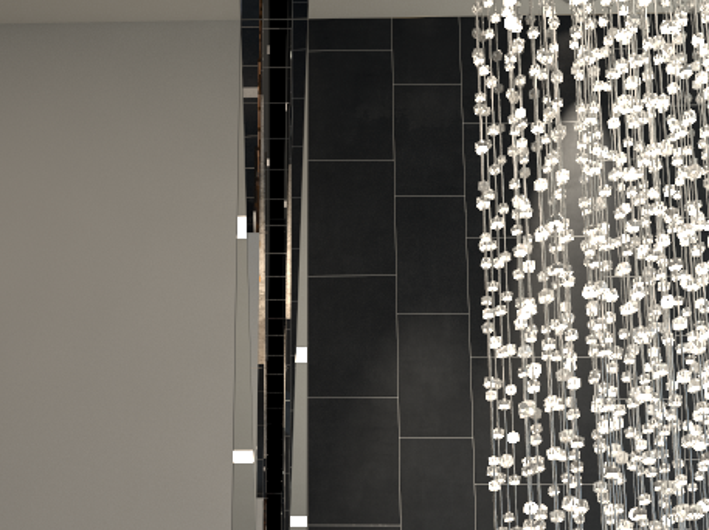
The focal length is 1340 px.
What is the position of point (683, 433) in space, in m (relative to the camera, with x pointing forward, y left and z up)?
(5.56, -1.31, -0.66)

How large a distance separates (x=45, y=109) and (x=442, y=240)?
1.83 m

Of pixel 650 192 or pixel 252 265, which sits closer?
pixel 650 192

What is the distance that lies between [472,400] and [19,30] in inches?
105

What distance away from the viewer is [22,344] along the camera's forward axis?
563 cm

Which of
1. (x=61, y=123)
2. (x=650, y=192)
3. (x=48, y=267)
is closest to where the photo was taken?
(x=650, y=192)

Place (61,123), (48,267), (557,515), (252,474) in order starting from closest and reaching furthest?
1. (557,515)
2. (252,474)
3. (48,267)
4. (61,123)

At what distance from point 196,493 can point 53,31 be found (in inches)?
91.5

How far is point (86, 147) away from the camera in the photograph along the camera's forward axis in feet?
20.2

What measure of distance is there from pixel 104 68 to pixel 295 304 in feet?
4.74

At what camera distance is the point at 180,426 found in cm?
547

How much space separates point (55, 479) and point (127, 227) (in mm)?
1189

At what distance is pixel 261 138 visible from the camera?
6.23 meters

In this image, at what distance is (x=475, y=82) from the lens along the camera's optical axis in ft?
21.1

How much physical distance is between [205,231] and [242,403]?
819mm

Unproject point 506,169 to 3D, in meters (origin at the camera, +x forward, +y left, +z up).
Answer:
(6.19, -0.63, 0.37)

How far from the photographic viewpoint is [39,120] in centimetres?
623

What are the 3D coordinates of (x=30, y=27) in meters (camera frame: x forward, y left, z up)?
(6.50, 1.45, 1.03)

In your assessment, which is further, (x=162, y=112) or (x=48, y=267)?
(x=162, y=112)

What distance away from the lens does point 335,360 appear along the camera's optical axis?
5.66 meters

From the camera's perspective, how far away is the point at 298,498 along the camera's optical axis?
17.5 ft

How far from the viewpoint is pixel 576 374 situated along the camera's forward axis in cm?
568

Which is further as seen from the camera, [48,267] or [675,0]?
[675,0]
